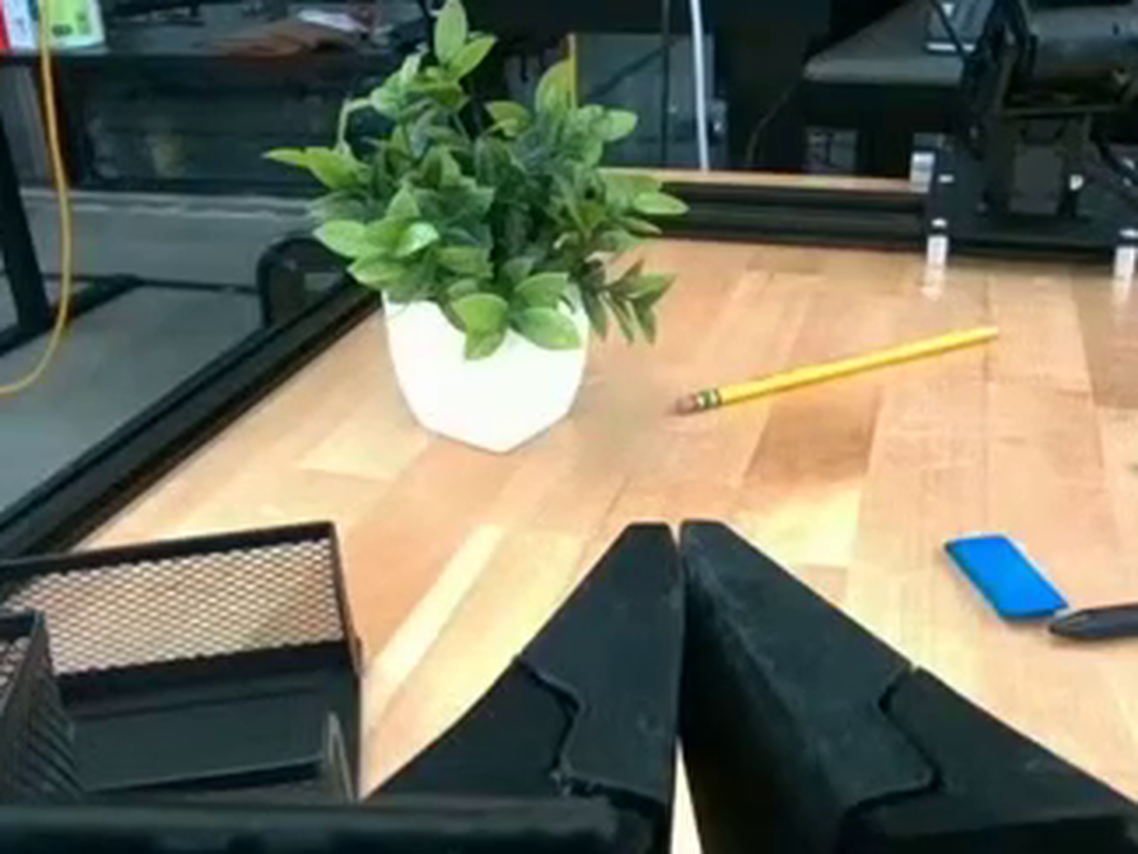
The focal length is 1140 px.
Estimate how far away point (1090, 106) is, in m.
0.658
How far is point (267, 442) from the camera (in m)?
0.521
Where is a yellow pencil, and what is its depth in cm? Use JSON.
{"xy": [964, 337], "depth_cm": 58.8}
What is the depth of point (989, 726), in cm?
6.7
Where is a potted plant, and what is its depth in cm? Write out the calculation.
Pixel: (474, 218)
Edges: (386, 312), (622, 109)
Size in pixels = sqrt((622 - 386)^2 + (312 - 109)^2) = 311 px
Actual size: about 13.2 cm
Depth = focal length * actual size / size in pixels = 1140 * 13.2 / 311 = 48.4 cm
